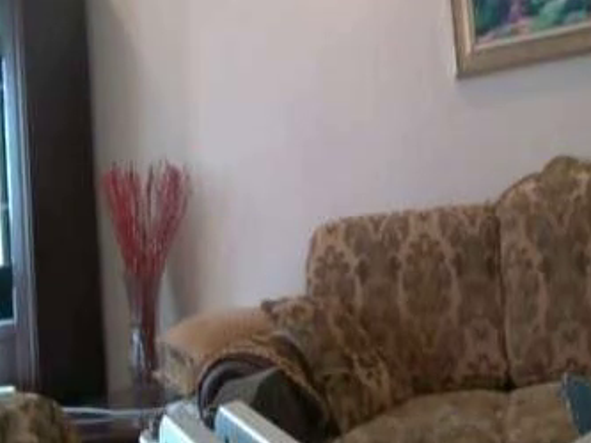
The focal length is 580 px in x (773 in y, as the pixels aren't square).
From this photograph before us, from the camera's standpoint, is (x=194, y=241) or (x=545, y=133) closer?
(x=545, y=133)

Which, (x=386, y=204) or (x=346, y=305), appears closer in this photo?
(x=346, y=305)

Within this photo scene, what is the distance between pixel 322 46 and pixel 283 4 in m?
0.25

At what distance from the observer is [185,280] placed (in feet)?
9.24

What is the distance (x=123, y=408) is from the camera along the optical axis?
2.36 m

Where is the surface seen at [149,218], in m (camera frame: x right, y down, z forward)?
(-0.645, -0.012, 2.756)

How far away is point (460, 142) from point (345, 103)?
529mm

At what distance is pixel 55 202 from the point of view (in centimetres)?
275.9

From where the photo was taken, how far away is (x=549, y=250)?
1.93 m

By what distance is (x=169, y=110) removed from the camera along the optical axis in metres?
2.89

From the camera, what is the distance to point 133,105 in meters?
2.96

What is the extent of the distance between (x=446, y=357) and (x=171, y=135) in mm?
1577

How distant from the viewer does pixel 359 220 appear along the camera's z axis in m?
2.23

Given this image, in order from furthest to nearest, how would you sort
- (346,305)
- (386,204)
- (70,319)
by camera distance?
(70,319) > (386,204) > (346,305)

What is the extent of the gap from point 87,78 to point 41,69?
0.29 m

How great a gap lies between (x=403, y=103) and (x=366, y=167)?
26.3 cm

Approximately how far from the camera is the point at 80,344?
2.83 m

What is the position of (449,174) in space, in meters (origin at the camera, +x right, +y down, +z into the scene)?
(0.653, -0.149, 2.365)

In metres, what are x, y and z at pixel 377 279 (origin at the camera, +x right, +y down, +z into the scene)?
(0.310, 0.160, 2.139)

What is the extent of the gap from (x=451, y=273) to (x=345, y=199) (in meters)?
0.64

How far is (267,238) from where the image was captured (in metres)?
2.67

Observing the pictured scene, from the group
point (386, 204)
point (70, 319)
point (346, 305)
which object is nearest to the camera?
point (346, 305)

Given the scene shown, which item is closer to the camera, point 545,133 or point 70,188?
point 545,133
